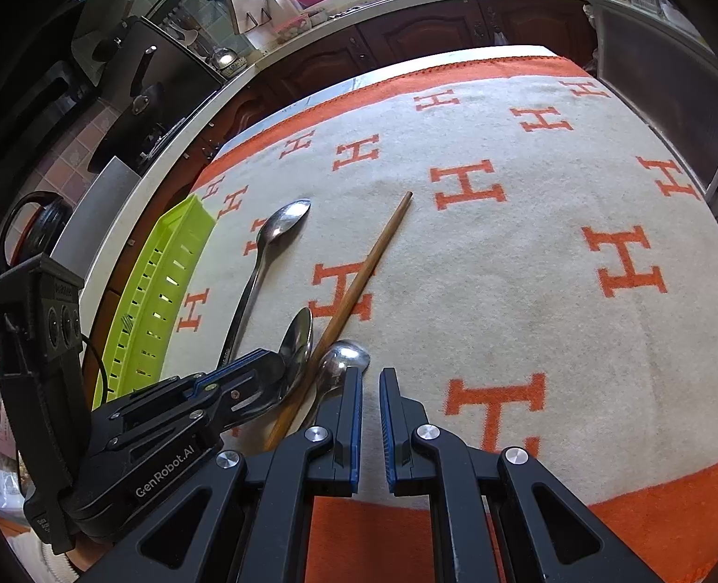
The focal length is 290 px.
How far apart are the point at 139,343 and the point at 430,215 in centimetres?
28.4

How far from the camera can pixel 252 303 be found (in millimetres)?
211

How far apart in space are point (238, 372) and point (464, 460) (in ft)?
0.39

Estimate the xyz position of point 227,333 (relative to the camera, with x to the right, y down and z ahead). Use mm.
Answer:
(-102, 31, 204)

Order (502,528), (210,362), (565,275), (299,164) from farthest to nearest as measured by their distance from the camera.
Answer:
1. (299,164)
2. (210,362)
3. (565,275)
4. (502,528)

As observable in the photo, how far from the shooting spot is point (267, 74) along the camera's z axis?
71.4cm

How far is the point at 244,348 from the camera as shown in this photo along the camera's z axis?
0.634ft

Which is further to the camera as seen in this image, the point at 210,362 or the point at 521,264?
the point at 210,362

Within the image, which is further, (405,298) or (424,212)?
(424,212)

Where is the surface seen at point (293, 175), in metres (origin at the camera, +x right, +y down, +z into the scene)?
(-0.069, -0.123, 0.280)

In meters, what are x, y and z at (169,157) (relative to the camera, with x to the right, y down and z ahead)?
(-0.390, -0.281, 0.446)

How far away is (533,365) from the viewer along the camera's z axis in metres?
0.11

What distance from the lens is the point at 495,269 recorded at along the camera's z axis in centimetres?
13.8

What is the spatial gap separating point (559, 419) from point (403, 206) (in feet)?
0.51

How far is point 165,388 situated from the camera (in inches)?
5.35

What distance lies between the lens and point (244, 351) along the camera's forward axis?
192mm

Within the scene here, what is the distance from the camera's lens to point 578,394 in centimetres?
9.1

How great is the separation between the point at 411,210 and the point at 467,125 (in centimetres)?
11.0

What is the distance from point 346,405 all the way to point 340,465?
26 millimetres

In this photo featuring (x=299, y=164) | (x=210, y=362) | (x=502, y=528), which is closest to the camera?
(x=502, y=528)

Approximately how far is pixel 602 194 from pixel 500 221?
0.08 metres

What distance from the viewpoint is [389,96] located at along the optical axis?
11.38 inches

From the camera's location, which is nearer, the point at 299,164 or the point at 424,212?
the point at 424,212
